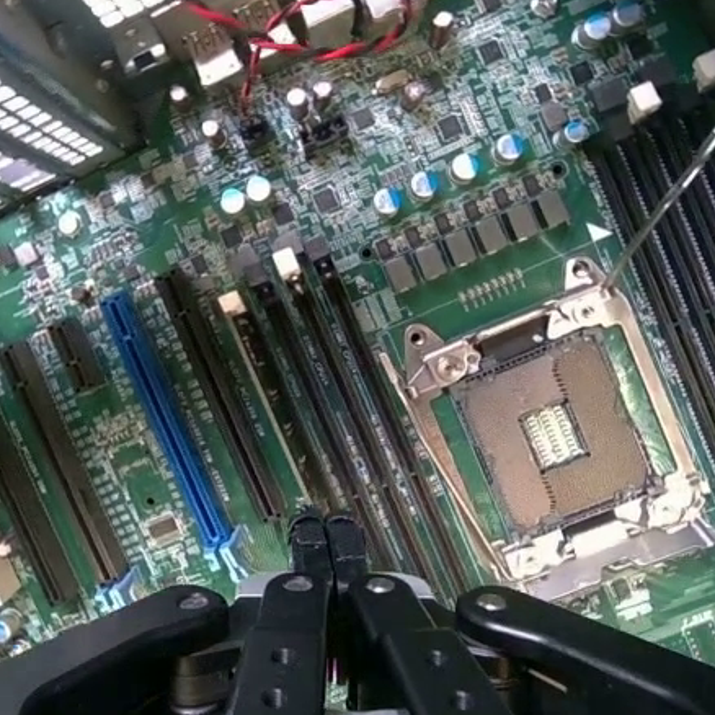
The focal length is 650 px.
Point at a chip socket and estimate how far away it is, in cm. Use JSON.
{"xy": [544, 417], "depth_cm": 21.1}
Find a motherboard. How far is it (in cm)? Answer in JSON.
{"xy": [333, 302], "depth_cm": 21.0}
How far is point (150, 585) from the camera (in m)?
0.229
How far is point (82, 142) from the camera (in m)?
0.191
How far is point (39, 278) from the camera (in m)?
0.225
